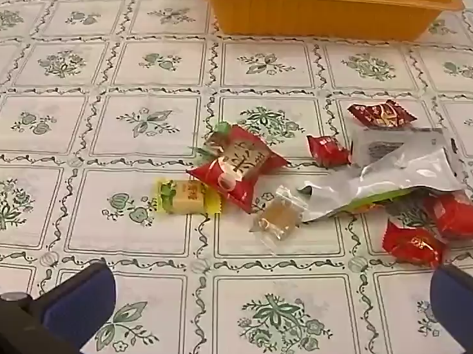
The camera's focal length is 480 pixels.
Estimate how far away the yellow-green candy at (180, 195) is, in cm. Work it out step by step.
Physical span ≈ 4.9 cm
Endpoints: (154, 194), (226, 198)
Span in pixels = √((226 - 154)² + (198 - 194)²) = 72 px
Distance from the camera = focal length · physical span / span in pixels = 480 · 4.9 / 72 = 32.7 cm
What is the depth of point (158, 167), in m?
0.350
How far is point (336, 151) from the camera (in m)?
0.352
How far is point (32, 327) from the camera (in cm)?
7.7
